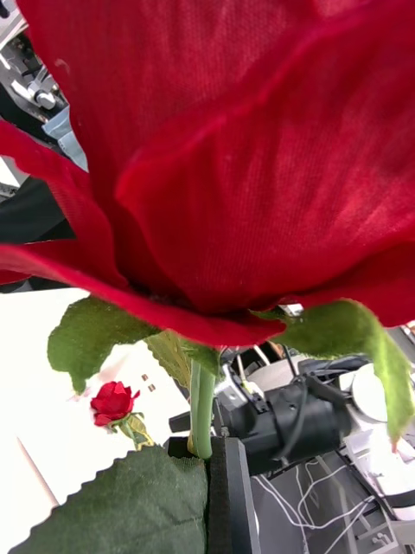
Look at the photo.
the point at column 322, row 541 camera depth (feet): 8
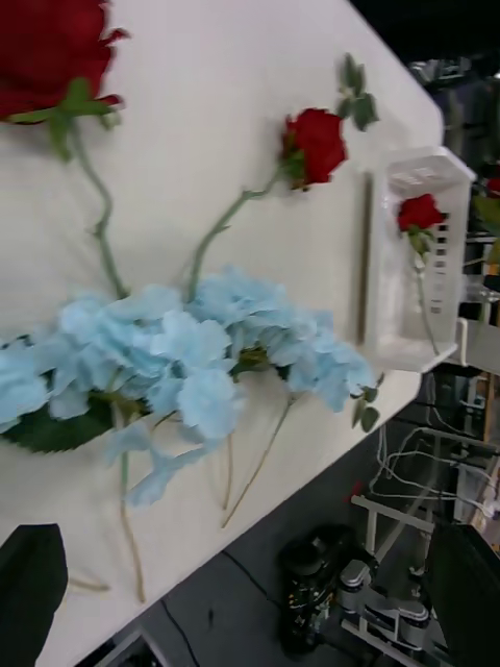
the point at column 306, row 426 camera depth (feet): 2
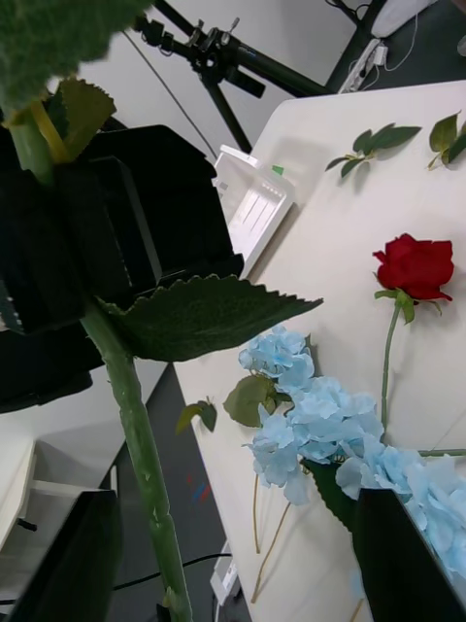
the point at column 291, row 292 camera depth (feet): 2
